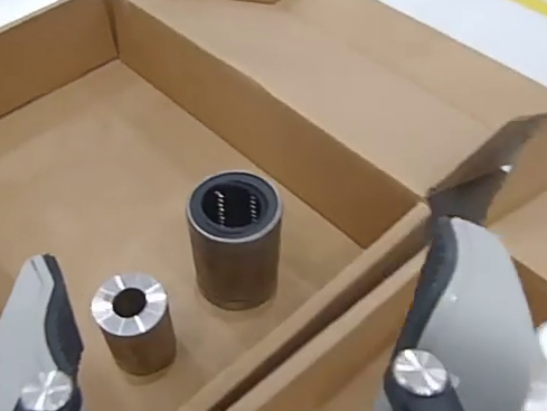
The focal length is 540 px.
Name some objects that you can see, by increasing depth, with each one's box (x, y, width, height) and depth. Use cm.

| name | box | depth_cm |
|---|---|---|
| dark metal cylinder | [91, 272, 86, 104] | 29.0 |
| dark metal cylinder | [188, 171, 94, 139] | 31.7 |

